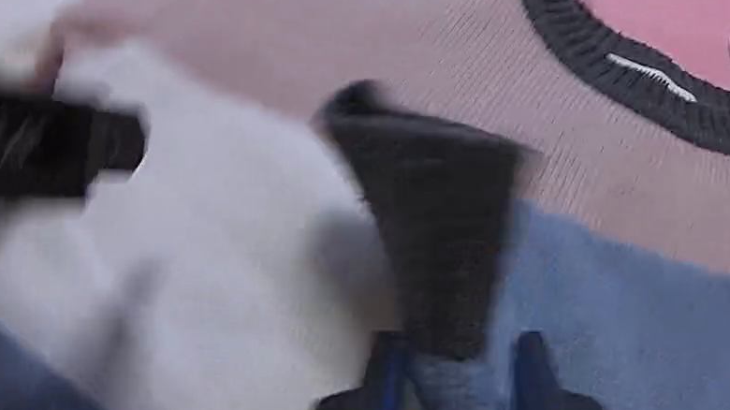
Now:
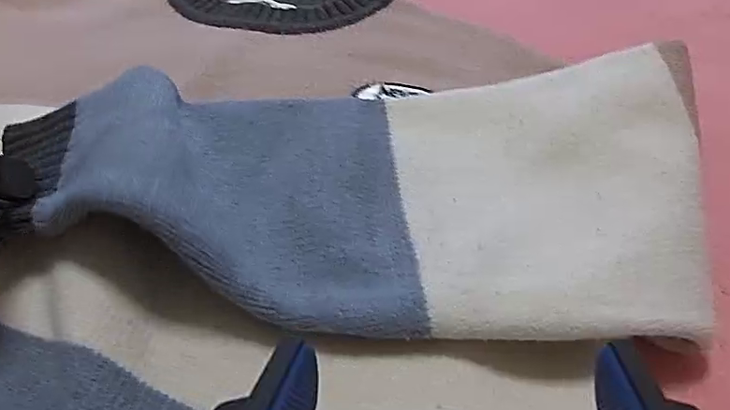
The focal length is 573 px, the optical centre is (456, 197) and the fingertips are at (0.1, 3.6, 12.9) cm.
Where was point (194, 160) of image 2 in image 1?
[629, 349]
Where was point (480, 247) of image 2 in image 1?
out of view
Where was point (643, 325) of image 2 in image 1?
out of view
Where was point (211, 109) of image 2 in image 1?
[639, 266]
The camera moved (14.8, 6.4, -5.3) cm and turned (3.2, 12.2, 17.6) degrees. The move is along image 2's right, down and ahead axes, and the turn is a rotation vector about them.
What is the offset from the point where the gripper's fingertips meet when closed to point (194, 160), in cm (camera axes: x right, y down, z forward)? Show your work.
Same point in image 1: (629, 349)
Lens distortion: too large to triangulate
Estimated depth ≈ 21.9 cm
Right of the camera ≈ -10.8 cm
Down from the camera ≈ -1.5 cm
Offset = (right, down, depth) − fingertips = (-10.8, -1.5, 21.9) − (0.1, 3.6, 12.9) = (-10.9, -5.1, 9.0) cm
Would the fingertips close on that exact spot? no
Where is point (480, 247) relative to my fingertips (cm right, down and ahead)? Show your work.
Same point in image 1: out of view, so can't triangulate
Estimated depth ≈ 21.6 cm
Right of the camera = (x − centre x) × depth ÷ focal length = (480 − 456) × 21.6 ÷ 573 = 0.9 cm
Down from the camera = (y − centre y) × depth ÷ focal length = (247 − 197) × 21.6 ÷ 573 = 1.9 cm
Offset = (right, down, depth) − fingertips = (0.9, 1.9, 21.6) − (0.1, 3.6, 12.9) = (0.8, -1.7, 8.7) cm
Would the fingertips close on that exact spot? no
